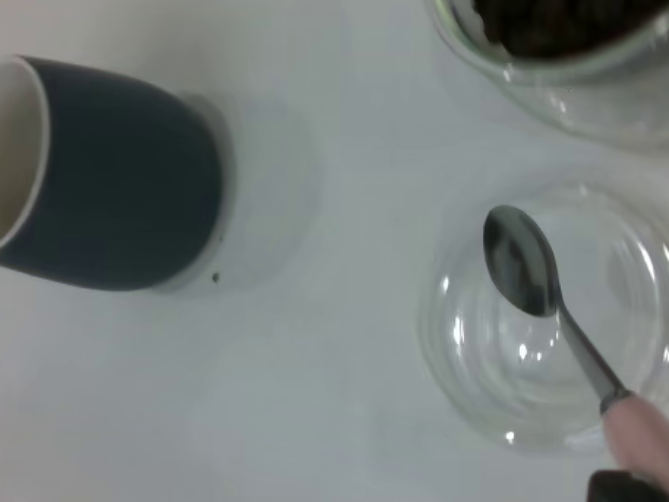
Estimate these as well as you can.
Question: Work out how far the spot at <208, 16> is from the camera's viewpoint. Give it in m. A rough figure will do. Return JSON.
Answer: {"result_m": 0.42}

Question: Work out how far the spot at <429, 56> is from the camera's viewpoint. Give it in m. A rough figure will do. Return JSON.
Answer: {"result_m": 0.33}

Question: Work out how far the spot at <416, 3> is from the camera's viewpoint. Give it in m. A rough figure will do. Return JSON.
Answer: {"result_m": 0.34}

